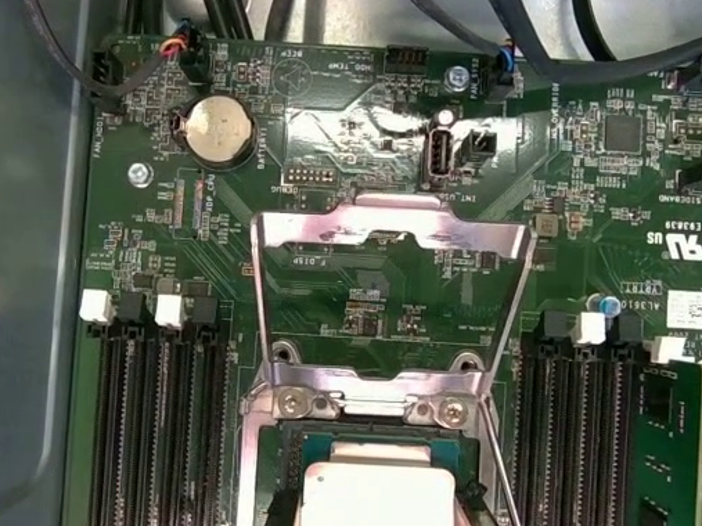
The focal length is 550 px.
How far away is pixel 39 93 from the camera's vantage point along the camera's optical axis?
0.476 ft

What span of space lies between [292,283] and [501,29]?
11.0cm

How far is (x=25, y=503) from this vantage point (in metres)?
0.146

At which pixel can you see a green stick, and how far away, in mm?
[666,465], 143 mm

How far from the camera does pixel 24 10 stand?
0.137m

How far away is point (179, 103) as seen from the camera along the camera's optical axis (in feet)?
0.558

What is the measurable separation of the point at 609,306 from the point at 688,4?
0.110 metres

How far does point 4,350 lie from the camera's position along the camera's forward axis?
135 millimetres

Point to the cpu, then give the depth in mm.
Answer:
(367,518), 148 mm

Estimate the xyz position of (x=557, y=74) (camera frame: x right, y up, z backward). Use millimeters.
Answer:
(58, 53, -157)

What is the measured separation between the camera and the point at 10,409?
0.453 feet

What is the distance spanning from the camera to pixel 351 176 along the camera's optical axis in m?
0.169

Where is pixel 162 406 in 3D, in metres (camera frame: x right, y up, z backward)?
(-0.056, -0.043, -0.160)

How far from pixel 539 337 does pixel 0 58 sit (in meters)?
0.155

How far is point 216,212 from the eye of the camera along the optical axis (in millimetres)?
168

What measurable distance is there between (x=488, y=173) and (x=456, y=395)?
2.67 inches

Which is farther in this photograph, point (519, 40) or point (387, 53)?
point (387, 53)

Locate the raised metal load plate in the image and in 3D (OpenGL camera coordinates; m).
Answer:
(388, 244), at (0.011, 0.006, -0.167)
